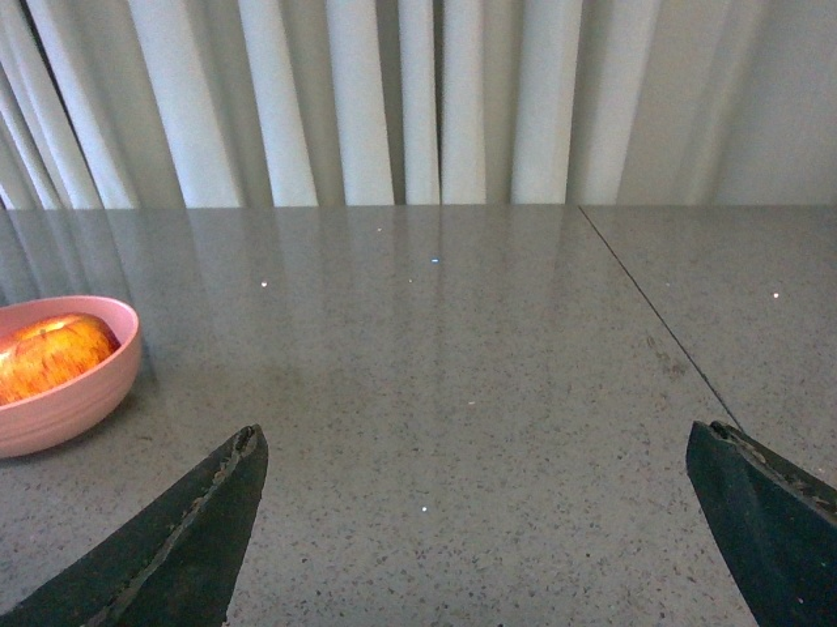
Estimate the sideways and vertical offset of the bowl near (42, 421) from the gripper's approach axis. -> 21.5cm left, 12.1cm down
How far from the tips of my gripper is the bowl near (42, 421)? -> 28.4cm
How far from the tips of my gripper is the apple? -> 31.1cm
